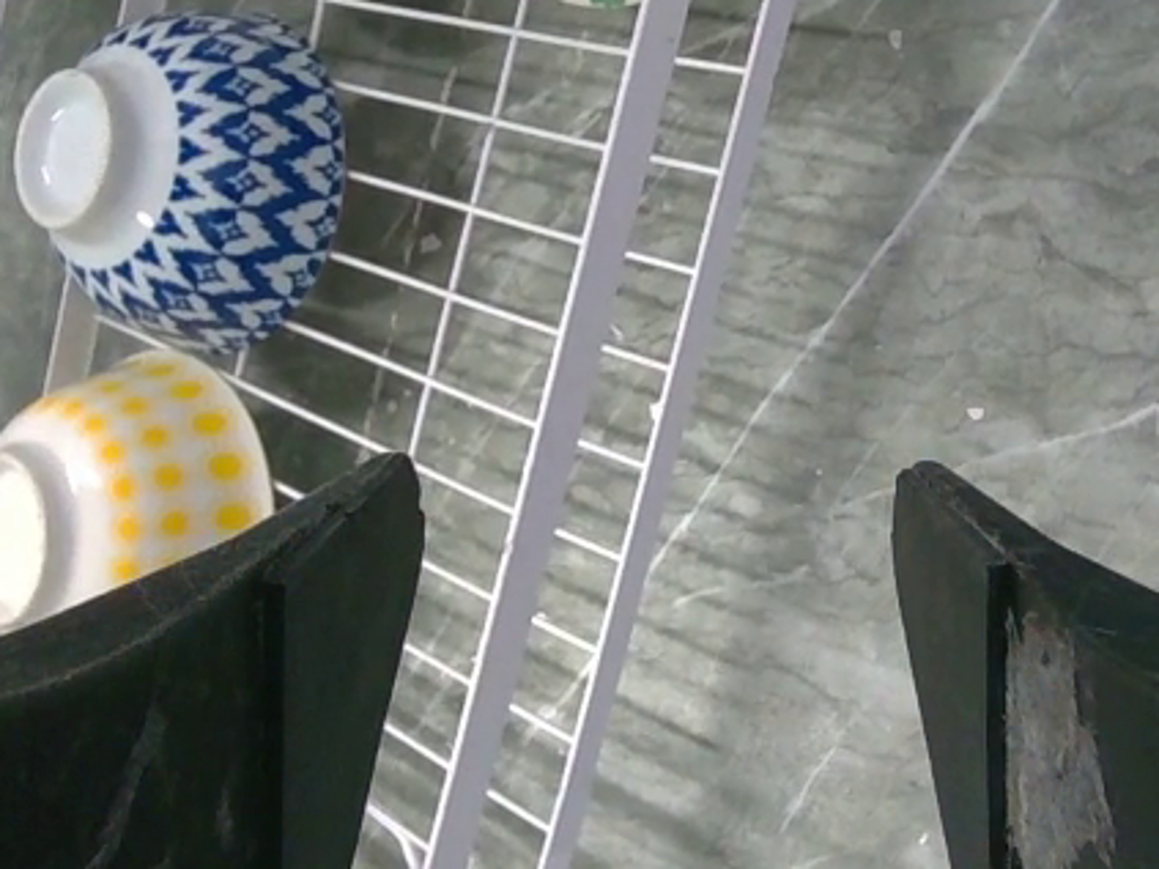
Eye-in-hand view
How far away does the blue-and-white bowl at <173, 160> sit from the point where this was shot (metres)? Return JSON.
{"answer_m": 0.312}
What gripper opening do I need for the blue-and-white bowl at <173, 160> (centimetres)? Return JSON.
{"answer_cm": 9.9}
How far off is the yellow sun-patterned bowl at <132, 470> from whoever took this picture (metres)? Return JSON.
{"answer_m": 0.325}
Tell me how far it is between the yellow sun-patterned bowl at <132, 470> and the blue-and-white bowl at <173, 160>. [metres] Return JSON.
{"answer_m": 0.094}
